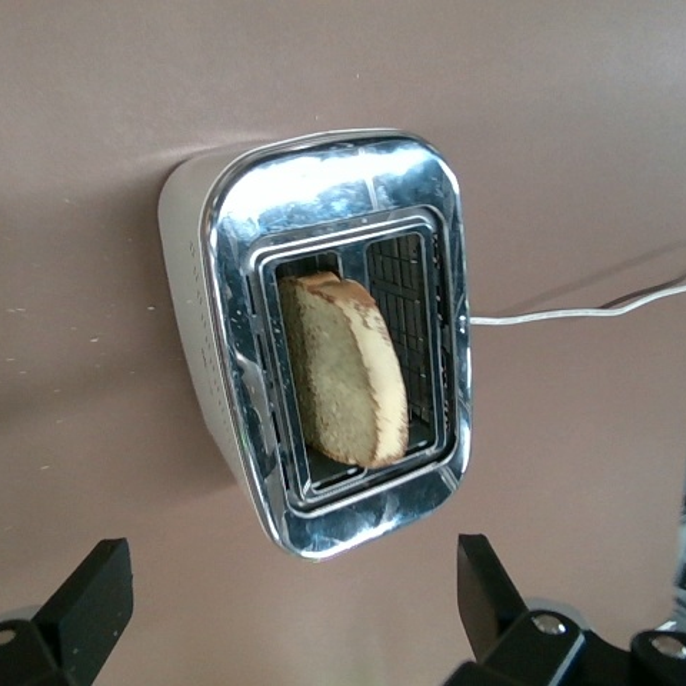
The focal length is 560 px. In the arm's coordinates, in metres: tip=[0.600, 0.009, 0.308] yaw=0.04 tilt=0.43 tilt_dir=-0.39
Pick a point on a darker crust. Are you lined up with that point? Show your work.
Darker crust: at (349, 290)
Where the gripper would land: (161, 318)
Gap right in the image: about 0.071 m
Gap up in the image: about 0.050 m
Image right, in the arm's axes = (cos(yaw), sin(yaw)) = (cos(0.04), sin(0.04)) = (0.999, 0.040)
Image up, in the arm's axes = (-sin(yaw), cos(yaw)) = (-0.040, 0.999)
Move = gap right * image right + gap up * image up = 0.071 * (0.999, 0.040) + 0.050 * (-0.040, 0.999) = (0.069, 0.053) m
Goal = tip + move = (0.600, 0.009) + (0.069, 0.053) = (0.669, 0.062) m
Length of the move = sqrt(0.069^2 + 0.053^2) = 0.087 m
Lined up (within 0.02 m)? 0.087 >= 0.02, so no
